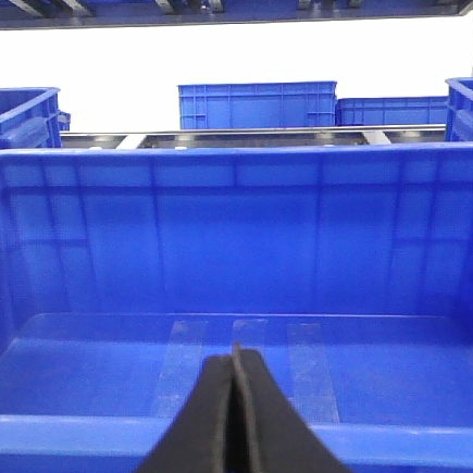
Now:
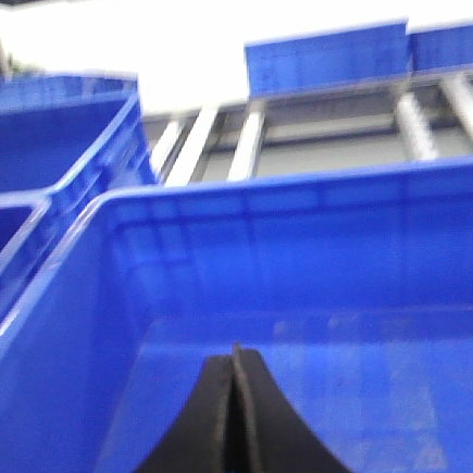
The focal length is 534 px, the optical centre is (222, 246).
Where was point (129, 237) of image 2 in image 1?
[17, 206]
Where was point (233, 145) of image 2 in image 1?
hidden
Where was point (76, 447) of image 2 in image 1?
out of view
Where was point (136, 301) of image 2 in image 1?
[17, 284]
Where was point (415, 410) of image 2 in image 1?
[319, 411]
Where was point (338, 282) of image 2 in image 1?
[248, 277]
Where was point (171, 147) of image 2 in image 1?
hidden
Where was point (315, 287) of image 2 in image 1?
[223, 282]
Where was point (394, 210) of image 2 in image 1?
[309, 197]
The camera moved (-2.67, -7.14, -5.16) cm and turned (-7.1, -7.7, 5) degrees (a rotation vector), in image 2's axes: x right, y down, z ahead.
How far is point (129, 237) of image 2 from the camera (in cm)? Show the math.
Match in image 1: (17, 206)
Lens distortion: small
Corrected for the turn = (17, 206) rotated by (7.1, 7.7, -5) degrees = (88, 156)
Disparity in y = 156 - 237 = -81 px
Pixels from centre = 156 - 246 = -90 px
Depth = (focal length · move down - pixels from centre · move ahead) / disparity = (534 · (-7.14) - (-90) · (-5.16)) / (-81) = (-3812.76 - 464.4) / (-81) = -4277.16 / (-81) = 52.8 cm
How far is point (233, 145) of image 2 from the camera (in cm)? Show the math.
Match in image 1: hidden, so can't triangulate
Estimated depth ≈ 112.8 cm
